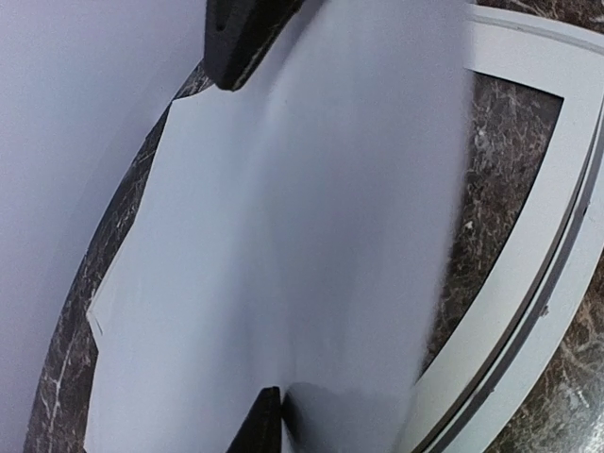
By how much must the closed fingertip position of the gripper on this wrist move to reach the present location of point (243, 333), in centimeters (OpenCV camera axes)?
(-3.5, 1.4, 10.6)

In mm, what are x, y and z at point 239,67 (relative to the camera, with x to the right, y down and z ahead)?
(-14, -40, 74)

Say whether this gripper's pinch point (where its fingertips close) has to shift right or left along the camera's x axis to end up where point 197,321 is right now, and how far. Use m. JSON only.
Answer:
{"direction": "left", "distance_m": 0.072}

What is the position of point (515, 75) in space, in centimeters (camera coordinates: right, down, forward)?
(14.5, -9.9, 16.1)

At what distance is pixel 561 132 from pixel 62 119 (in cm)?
52.1

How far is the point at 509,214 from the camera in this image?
0.144 meters

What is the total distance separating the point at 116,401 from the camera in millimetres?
244

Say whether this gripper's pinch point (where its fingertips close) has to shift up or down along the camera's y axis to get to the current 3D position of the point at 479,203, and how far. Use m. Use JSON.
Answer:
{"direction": "up", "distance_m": 0.067}

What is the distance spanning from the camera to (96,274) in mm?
355

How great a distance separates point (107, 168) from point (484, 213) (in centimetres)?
46.5

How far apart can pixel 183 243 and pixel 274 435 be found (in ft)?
0.693

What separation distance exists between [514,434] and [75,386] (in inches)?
17.23

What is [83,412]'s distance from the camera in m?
0.279

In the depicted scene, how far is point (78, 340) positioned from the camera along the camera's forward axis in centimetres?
33.2

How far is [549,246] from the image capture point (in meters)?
0.125

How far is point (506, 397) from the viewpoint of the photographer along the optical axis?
0.334 feet

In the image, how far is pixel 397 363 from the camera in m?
0.148

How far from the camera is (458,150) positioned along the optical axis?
17.2cm

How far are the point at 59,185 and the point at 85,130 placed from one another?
0.086m

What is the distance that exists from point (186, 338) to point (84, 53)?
0.396 meters

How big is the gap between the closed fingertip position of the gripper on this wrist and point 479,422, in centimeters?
8.1

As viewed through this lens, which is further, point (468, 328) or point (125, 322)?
point (125, 322)

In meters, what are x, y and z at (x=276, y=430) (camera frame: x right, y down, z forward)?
(-0.005, 0.051, 0.070)

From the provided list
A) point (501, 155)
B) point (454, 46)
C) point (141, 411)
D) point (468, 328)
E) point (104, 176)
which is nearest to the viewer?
point (468, 328)

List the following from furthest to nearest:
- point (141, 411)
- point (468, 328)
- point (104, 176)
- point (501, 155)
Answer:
1. point (104, 176)
2. point (141, 411)
3. point (501, 155)
4. point (468, 328)

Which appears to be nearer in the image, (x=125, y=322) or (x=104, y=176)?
(x=125, y=322)

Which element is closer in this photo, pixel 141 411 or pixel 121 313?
pixel 141 411
